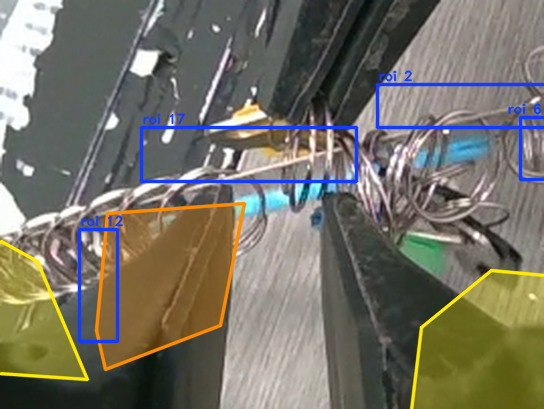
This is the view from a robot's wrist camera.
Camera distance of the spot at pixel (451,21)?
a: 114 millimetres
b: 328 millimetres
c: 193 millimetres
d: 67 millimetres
b
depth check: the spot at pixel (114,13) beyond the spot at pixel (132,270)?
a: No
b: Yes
b
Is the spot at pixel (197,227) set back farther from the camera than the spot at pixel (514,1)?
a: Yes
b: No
b
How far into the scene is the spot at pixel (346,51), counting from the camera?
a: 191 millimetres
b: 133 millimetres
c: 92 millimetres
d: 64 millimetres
b
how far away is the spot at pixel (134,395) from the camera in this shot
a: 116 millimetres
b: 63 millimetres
b
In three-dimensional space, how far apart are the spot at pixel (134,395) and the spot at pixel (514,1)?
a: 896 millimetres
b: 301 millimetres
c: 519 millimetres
b
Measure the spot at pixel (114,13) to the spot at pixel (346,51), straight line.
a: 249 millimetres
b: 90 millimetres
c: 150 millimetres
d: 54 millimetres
a
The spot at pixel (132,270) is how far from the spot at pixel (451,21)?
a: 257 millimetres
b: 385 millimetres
a
